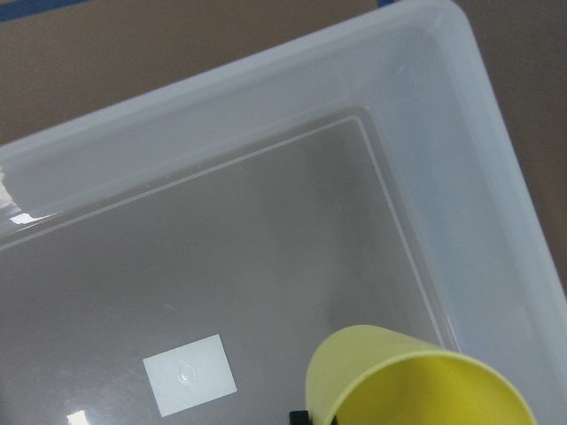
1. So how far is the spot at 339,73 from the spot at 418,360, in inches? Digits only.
5.5
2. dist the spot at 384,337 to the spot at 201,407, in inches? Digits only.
4.6
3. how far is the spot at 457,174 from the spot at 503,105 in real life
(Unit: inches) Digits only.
4.0
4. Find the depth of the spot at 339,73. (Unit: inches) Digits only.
7.1
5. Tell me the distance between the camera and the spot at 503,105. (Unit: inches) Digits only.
9.7
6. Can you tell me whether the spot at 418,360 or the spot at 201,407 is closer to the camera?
spot at 418,360
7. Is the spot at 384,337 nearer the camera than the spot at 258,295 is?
Yes.
